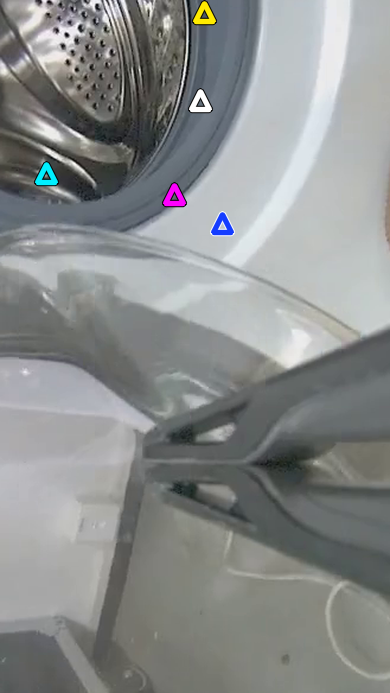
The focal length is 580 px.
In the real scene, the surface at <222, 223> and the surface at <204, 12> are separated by 16.6 cm, point to point.
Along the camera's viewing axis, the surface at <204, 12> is 52.2 cm out.
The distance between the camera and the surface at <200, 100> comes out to 52.6 cm.
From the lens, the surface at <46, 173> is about 80.1 cm away.
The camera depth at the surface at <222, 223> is 53.6 cm.
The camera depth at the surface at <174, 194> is 50.7 cm.
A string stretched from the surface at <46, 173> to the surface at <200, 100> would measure 34.1 cm.
